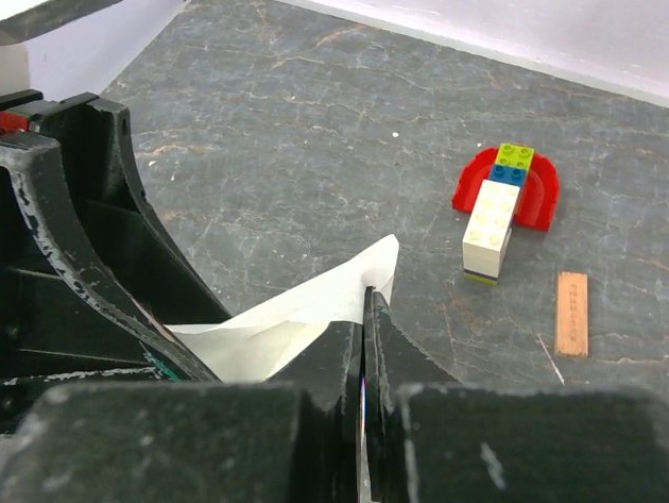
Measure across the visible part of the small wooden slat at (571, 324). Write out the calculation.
Physical size ≈ 7.4 cm
Endpoints: (571, 272), (571, 355)
Apparent size = 355 - 272 = 83 px
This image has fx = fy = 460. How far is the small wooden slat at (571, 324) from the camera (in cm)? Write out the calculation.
Distance = focal length × physical size / apparent size = 460 × 7.4 / 83 = 41.0 cm
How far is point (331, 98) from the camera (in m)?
0.59
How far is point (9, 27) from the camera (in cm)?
13.5
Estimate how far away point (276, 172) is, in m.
0.55
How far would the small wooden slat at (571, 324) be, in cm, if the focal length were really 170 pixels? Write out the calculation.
Distance = focal length × physical size / apparent size = 170 × 7.4 / 83 = 15.2 cm
